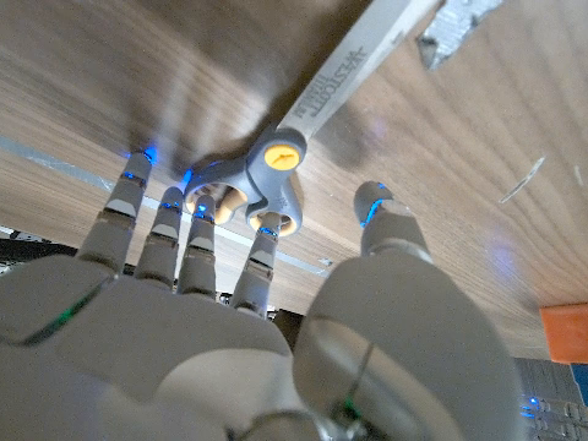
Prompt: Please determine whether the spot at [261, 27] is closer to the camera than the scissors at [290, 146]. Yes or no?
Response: yes

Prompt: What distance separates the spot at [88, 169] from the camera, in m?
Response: around 0.139 meters

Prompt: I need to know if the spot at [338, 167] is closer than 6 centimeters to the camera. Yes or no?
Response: no

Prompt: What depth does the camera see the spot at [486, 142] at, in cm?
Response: around 12.0 centimeters

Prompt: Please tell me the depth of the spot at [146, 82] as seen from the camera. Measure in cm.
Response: around 9.7 centimeters

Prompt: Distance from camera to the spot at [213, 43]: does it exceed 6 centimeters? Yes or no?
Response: yes

